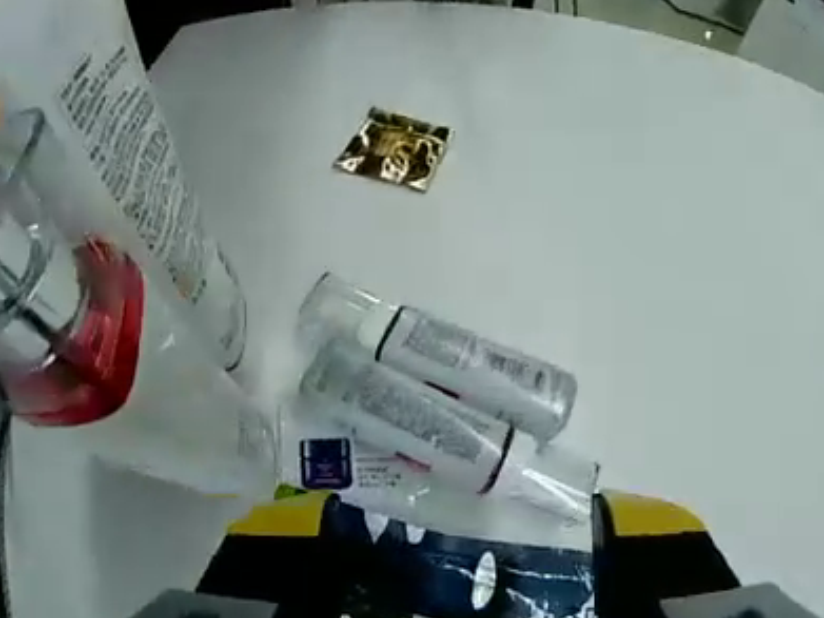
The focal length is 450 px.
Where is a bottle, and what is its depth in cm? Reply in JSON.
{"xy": [502, 382], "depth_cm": 17.6}
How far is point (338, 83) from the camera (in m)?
0.31
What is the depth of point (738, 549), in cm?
17.3
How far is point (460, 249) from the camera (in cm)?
24.4
